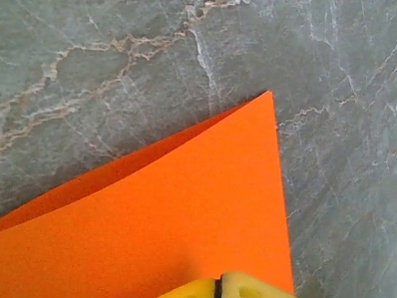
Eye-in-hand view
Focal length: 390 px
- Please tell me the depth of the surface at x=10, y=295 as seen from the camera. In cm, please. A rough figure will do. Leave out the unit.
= 8
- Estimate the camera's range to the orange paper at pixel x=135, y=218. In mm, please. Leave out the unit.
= 94
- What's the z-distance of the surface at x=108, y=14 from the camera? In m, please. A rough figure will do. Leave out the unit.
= 0.08
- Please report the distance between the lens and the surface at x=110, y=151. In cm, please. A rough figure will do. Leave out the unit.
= 9
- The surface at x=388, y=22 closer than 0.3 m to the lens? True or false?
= True
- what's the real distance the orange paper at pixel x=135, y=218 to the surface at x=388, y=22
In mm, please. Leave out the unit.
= 155
